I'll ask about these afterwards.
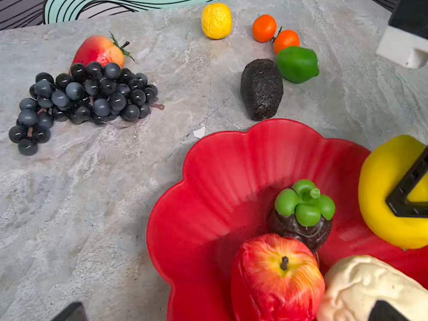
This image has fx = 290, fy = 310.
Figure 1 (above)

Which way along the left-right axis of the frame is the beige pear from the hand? Right
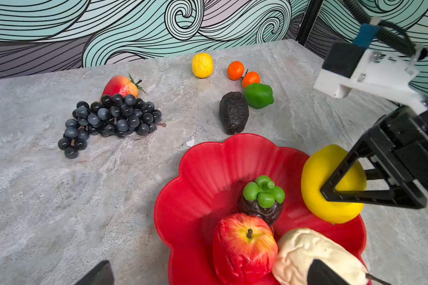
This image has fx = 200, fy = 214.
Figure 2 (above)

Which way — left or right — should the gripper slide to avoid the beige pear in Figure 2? Left
